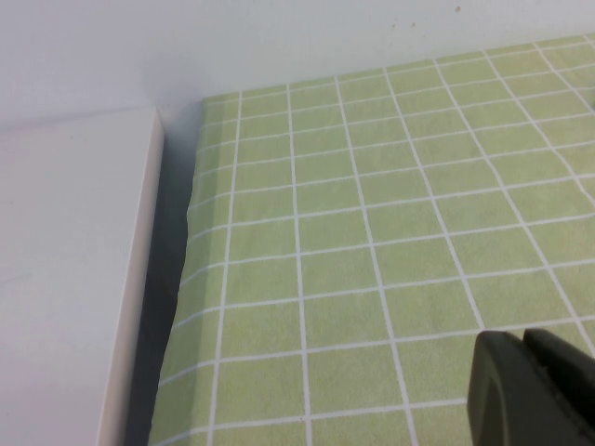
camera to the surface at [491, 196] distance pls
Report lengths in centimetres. 38.7 centimetres
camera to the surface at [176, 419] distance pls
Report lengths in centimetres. 28.9 centimetres
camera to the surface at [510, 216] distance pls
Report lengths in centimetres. 36.8 centimetres
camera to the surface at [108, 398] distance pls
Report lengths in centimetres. 31.2 centimetres
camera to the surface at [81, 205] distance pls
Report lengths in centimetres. 45.8 centimetres
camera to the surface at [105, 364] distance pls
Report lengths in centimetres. 32.7 centimetres
